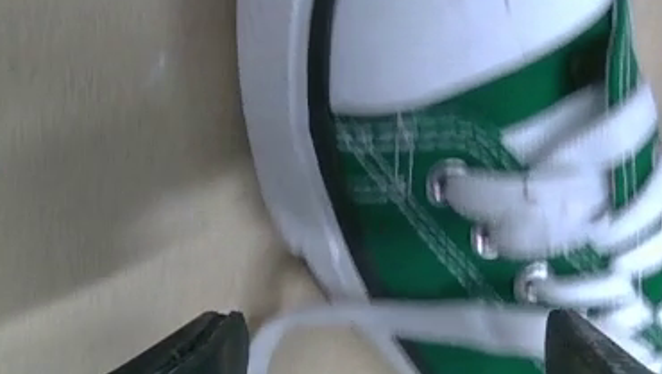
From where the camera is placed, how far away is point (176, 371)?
0.110 m

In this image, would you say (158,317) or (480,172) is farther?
(158,317)

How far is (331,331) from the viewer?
8.07 inches

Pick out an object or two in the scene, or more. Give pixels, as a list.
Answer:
- white lace [389, 321]

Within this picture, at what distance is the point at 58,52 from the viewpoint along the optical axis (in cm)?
14.4

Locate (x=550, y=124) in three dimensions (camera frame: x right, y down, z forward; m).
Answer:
(0.044, -0.012, 0.149)

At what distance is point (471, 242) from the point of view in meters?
0.158

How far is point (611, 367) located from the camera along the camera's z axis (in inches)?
4.11

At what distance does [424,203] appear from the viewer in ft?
0.511

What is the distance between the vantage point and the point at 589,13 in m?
0.145

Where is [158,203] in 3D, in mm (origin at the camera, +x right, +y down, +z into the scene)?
(-35, 3, 165)

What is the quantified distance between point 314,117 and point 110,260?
53 mm

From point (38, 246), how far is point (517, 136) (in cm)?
9.5

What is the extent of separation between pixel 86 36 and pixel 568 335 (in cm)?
10.0

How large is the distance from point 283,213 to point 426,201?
0.113 ft

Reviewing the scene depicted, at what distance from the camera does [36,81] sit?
5.69 inches

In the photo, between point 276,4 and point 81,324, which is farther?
point 81,324
